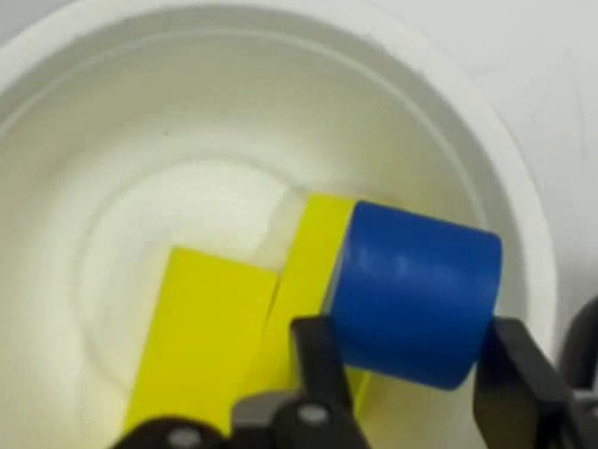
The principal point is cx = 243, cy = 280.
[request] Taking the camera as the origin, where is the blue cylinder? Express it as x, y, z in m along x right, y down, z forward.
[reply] [0.032, -0.001, 0.167]
